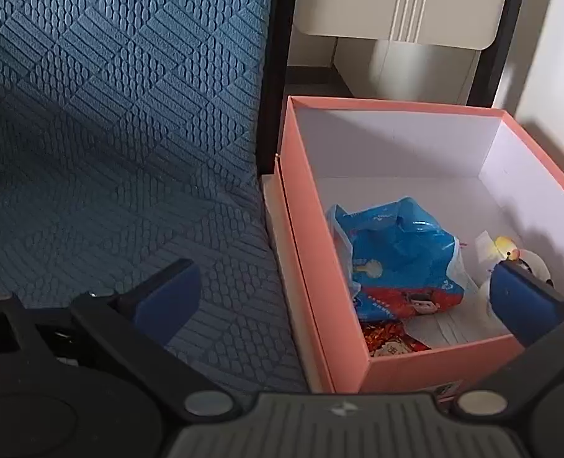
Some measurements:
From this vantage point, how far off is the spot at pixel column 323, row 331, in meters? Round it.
Close to 0.41 m.
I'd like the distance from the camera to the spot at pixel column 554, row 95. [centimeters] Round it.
Depth: 64 cm.
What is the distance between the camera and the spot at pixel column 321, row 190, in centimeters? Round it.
The spot at pixel column 321, row 190 sits about 63 cm away.
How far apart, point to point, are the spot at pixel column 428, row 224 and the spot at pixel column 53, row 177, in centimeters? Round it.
47 cm
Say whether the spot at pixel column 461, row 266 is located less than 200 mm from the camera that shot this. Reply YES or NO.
NO
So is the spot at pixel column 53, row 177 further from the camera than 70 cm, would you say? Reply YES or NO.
NO
